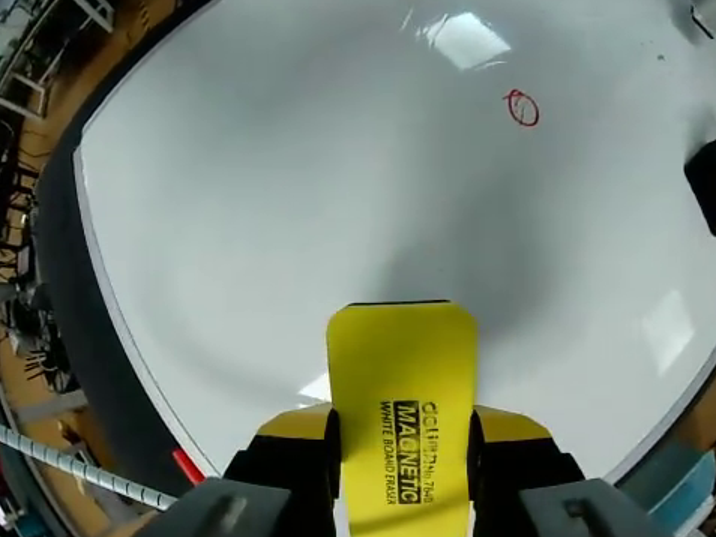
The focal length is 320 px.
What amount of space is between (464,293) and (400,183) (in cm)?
7.4

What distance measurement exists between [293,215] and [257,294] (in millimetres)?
53

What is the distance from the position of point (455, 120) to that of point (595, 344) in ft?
0.56

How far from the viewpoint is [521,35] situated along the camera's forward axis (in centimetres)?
17.3

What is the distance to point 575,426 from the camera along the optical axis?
0.15 m

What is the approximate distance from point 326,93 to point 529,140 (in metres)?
0.14

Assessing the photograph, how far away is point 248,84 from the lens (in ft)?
0.67

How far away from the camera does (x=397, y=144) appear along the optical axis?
18.2cm

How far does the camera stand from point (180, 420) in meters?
0.20

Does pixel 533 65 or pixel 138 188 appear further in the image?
pixel 138 188

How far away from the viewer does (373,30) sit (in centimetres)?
19.1

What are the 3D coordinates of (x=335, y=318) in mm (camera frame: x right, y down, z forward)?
(-7, 15, 97)

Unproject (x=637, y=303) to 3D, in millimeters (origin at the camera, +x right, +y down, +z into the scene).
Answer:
(186, 24, 150)

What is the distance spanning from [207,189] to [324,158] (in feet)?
0.29

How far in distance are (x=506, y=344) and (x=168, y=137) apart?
293 mm

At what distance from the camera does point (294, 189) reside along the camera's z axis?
190mm

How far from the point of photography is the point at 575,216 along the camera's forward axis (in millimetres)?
162

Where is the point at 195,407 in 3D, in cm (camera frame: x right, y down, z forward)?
(-12.2, 9.9, 19.4)

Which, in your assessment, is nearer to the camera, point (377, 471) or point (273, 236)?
point (377, 471)

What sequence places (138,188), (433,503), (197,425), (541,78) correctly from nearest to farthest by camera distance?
1. (433,503)
2. (541,78)
3. (197,425)
4. (138,188)

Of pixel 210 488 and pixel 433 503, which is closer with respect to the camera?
pixel 210 488

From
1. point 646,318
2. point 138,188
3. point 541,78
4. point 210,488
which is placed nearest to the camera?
point 210,488

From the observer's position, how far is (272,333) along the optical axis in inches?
7.37
